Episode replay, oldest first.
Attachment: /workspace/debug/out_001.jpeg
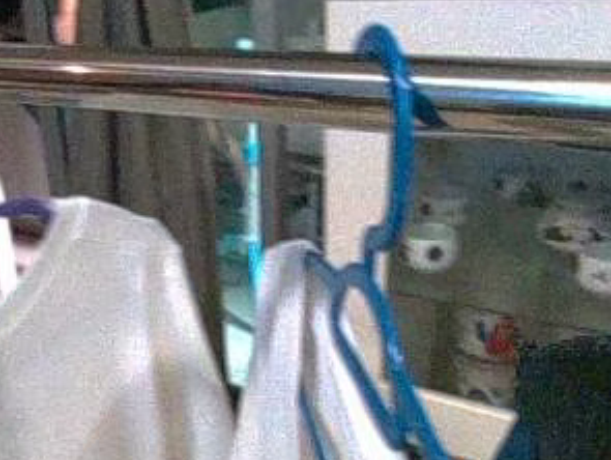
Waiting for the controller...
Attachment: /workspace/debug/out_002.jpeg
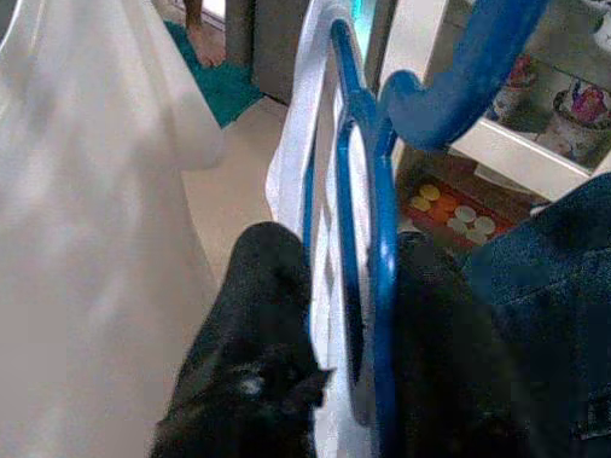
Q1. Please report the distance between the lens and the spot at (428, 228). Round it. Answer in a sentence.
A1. The distance between the lens and the spot at (428, 228) is 102 centimeters.

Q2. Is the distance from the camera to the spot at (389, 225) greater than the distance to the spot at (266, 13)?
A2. No.

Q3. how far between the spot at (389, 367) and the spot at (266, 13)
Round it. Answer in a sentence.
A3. The Euclidean distance from the spot at (389, 367) to the spot at (266, 13) measures 118 centimeters.

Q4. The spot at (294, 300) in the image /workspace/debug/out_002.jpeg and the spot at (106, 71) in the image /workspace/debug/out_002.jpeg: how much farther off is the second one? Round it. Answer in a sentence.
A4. Along the optical axis, the spot at (106, 71) in the image /workspace/debug/out_002.jpeg is offset behind the spot at (294, 300) in the image /workspace/debug/out_002.jpeg by 24 centimeters.

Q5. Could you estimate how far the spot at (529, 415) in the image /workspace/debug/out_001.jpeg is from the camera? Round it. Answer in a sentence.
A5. The spot at (529, 415) in the image /workspace/debug/out_001.jpeg appears at a camera distance of 11 centimeters.

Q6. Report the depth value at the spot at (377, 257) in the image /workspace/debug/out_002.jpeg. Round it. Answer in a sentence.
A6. The estimated depth of the spot at (377, 257) in the image /workspace/debug/out_002.jpeg from the camera is 7 centimeters.

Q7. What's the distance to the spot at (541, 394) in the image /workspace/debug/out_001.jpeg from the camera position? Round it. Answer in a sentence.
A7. Relative to the camera, the spot at (541, 394) in the image /workspace/debug/out_001.jpeg sits at a depth of 11 centimeters.

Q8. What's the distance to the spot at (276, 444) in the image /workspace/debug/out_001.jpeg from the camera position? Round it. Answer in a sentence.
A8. The image puts the spot at (276, 444) in the image /workspace/debug/out_001.jpeg at a depth of 37 centimeters.

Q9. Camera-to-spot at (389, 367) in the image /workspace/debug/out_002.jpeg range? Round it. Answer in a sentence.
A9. Relative to the camera, the spot at (389, 367) in the image /workspace/debug/out_002.jpeg sits at a depth of 7 centimeters.

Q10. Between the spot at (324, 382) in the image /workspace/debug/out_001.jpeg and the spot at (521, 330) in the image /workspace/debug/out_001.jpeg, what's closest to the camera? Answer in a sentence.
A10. Of the spot at (521, 330) in the image /workspace/debug/out_001.jpeg and the spot at (324, 382) in the image /workspace/debug/out_001.jpeg, the one nearer the lens is the spot at (324, 382) in the image /workspace/debug/out_001.jpeg.

